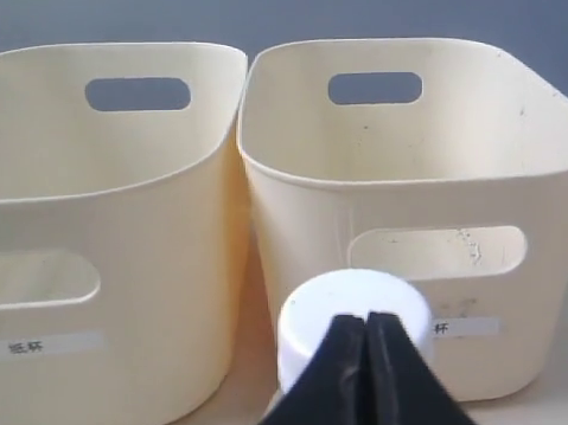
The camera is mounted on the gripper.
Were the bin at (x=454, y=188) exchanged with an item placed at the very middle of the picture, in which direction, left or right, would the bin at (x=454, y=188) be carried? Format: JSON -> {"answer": "left"}
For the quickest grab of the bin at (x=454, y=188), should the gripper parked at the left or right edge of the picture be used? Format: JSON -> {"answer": "right"}
